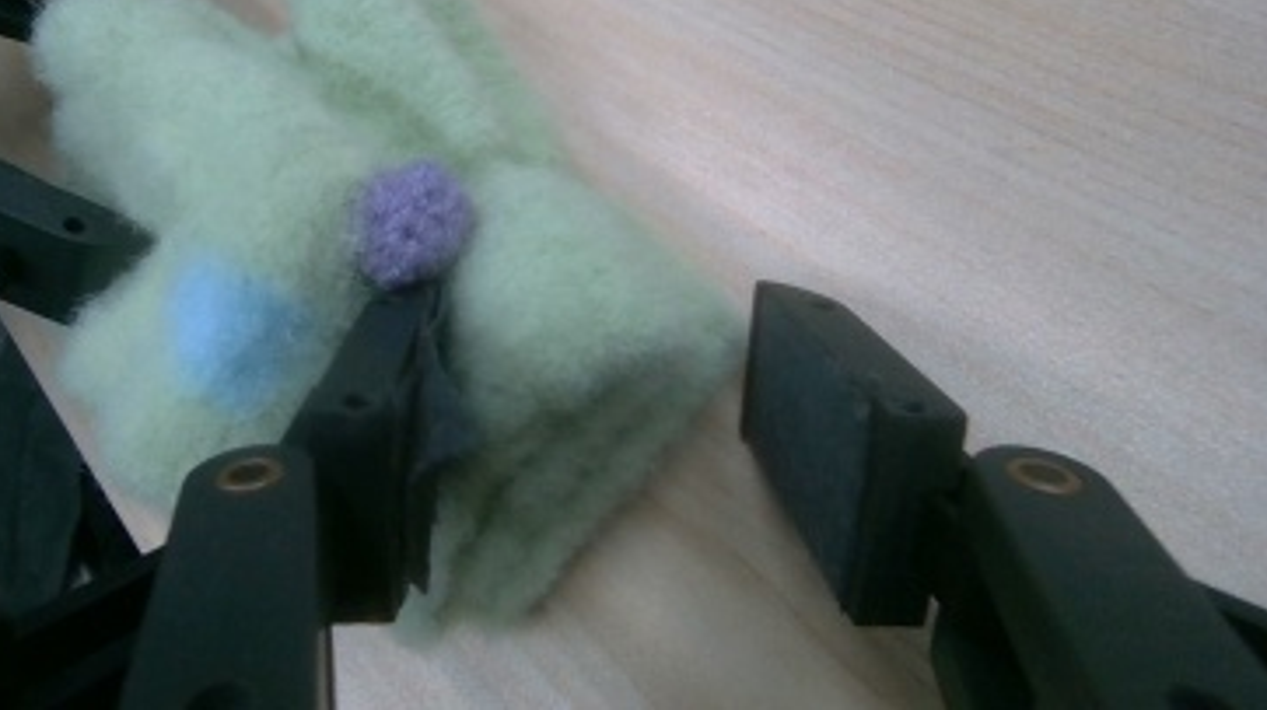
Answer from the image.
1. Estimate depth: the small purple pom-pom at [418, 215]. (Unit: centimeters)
9 cm.
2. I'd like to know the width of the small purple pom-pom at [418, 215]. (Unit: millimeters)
14 mm.
